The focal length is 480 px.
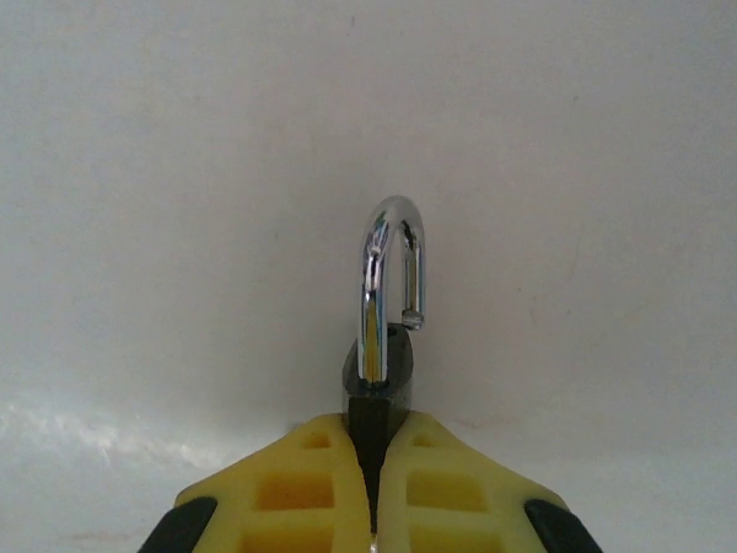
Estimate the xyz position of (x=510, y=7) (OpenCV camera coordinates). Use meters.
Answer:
(0.031, -0.059, 0.105)

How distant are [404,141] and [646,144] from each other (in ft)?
0.188

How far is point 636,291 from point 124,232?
12.1cm

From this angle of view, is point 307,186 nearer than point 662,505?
Yes

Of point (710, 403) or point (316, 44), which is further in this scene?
point (710, 403)

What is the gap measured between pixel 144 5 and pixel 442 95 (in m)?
0.066

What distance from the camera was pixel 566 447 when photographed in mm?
123

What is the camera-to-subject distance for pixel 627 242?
0.380 ft

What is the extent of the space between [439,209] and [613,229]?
43 mm

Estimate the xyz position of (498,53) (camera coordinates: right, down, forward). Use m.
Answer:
(0.029, -0.050, 0.106)

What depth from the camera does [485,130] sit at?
0.356ft

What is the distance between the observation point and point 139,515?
4.55 inches

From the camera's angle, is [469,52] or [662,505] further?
[662,505]

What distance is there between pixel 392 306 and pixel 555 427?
53 millimetres

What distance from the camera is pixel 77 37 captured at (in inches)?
3.85

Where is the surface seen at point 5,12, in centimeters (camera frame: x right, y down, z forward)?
(-7.4, -5.4, 9.6)

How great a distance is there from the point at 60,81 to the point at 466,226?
0.093 metres

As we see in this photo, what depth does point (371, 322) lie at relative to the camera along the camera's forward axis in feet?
0.272

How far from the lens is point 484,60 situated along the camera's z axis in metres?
0.106

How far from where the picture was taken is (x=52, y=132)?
3.95 inches

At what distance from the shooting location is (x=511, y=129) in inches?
4.29
